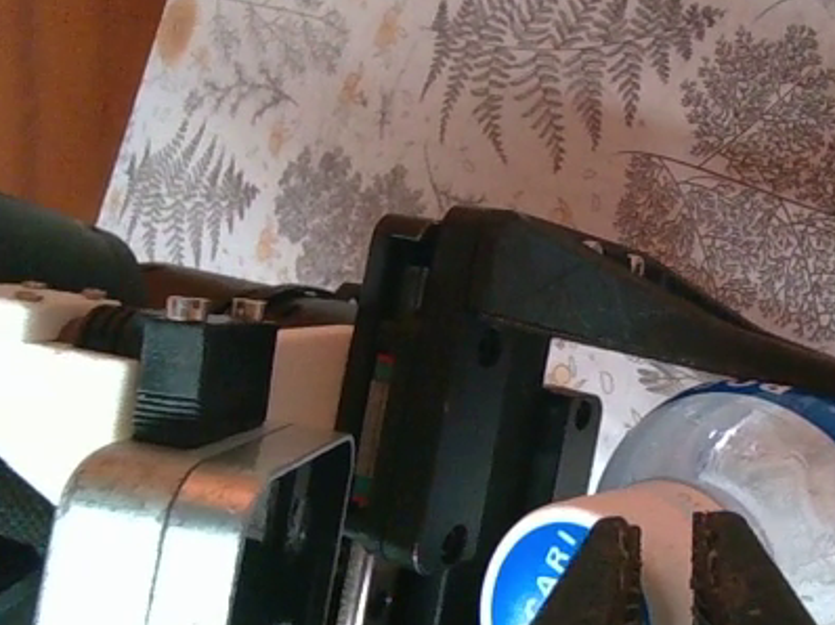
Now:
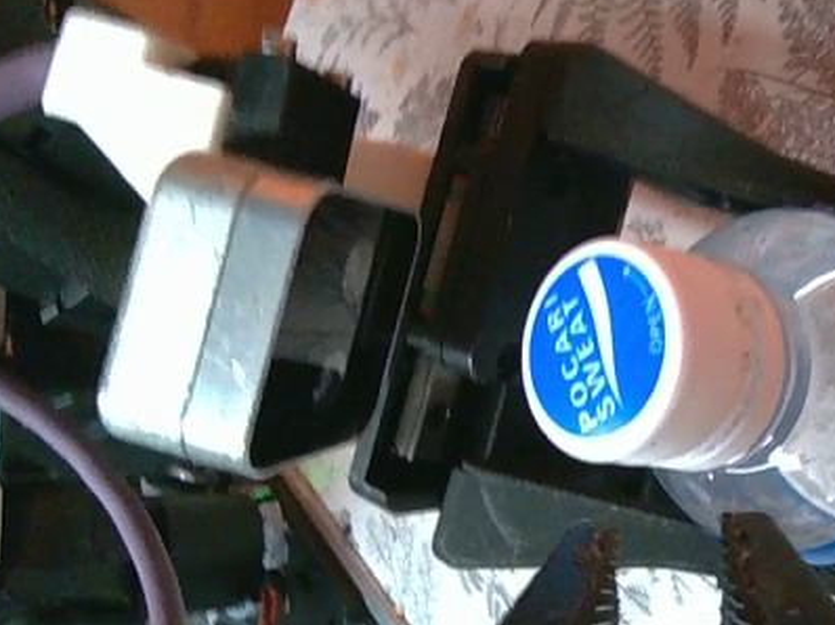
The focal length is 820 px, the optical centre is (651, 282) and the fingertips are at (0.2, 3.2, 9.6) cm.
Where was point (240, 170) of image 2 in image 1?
[162, 473]
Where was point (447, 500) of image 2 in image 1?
out of view
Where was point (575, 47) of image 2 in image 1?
[500, 216]
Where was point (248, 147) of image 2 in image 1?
[164, 431]
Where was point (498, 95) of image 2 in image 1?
[417, 265]
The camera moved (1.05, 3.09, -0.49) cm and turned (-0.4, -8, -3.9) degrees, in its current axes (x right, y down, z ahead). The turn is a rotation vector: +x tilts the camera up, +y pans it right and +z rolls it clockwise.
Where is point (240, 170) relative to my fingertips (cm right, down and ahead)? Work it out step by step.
Match in image 1: (162, 473)
Lens distortion: small
Corrected for the turn = (162, 473) rotated by (0.4, 8, 3.9) degrees = (296, 426)
Shift in y = 426 - 170 = 256 px
Pixels from centre = 426 - 282 = 144 px
Depth = (focal length * move down - pixels from centre * move ahead) / shift = (820 * 3.09 - 144 * (-0.49)) / 256 = (2533.8 - (-70.56)) / 256 = 2604.36 / 256 = 10.2 cm
Right of the camera = (x - centre x) * depth / focal length = (240 - 651) * 10.2 / 820 = -5.1 cm
Down from the camera = (y - centre y) * depth / focal length = (170 - 282) * 10.2 / 820 = -1.4 cm
Offset = (right, down, depth) - fingertips = (-5.1, -1.4, 10.2) - (0.2, 3.2, 9.6) = (-5.3, -4.6, 0.6) cm
Would the fingertips close on that exact spot? no
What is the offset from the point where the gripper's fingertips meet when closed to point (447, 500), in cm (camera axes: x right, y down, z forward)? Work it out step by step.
Match in image 1: out of view, so can't triangulate
Depth by eye ~ 15.8 cm
Right of the camera = (x - centre x) * depth / focal length = (447 - 651) * 15.8 / 820 = -3.9 cm
Down from the camera = (y - centre y) * depth / focal length = (500 - 282) * 15.8 / 820 = 4.2 cm
Offset = (right, down, depth) - fingertips = (-3.9, 4.2, 15.8) - (0.2, 3.2, 9.6) = (-4.1, 1.0, 6.2) cm
Would the fingertips close on that exact spot? no
